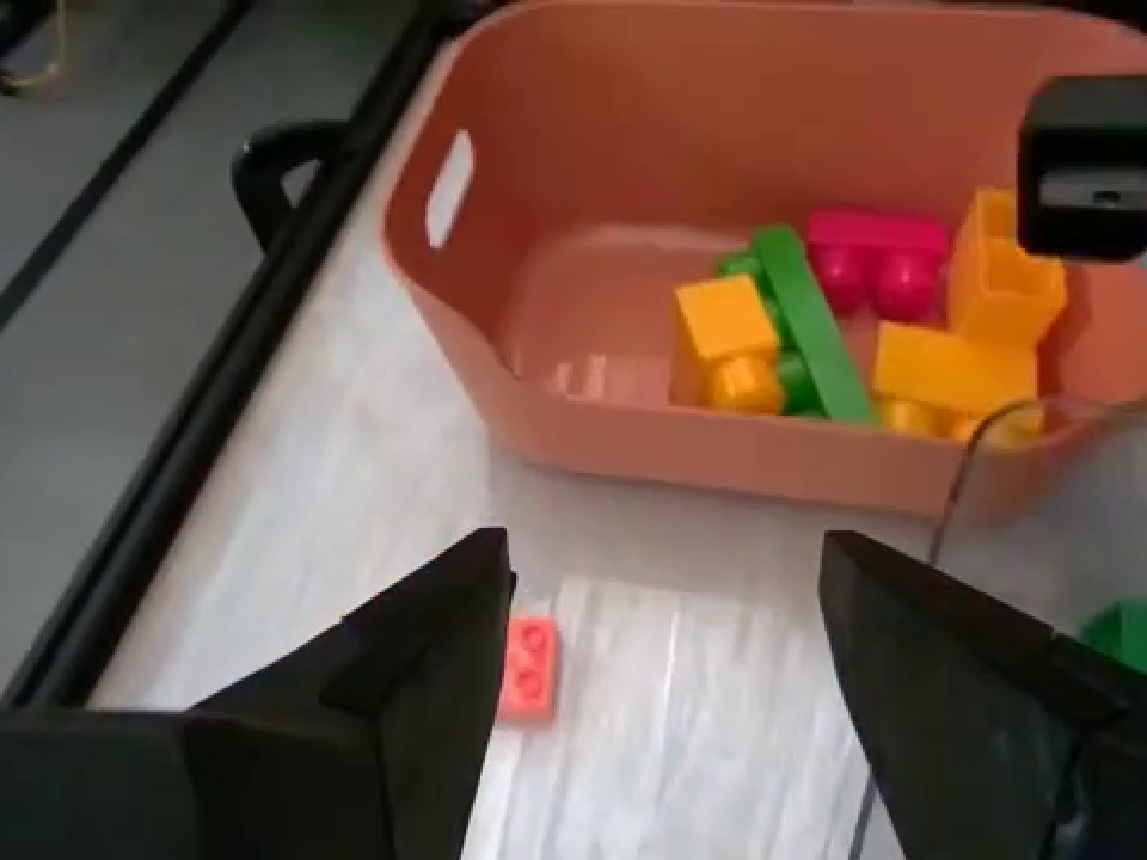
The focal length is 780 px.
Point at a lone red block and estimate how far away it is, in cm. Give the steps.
Location: (529, 674)
Endpoints: (525, 719), (538, 614)
Span in the image = sqrt((538 - 525)**2 + (719 - 614)**2) = 106 px
Physical span ~ 3.7 cm
Distance from the camera = focal length * physical span / span in the image = 780 * 3.7 / 106 = 27.2 cm
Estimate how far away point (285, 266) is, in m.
0.41
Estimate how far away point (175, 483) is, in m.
0.34
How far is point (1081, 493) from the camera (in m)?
0.32
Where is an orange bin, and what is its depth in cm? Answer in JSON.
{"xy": [591, 409], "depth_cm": 28.5}
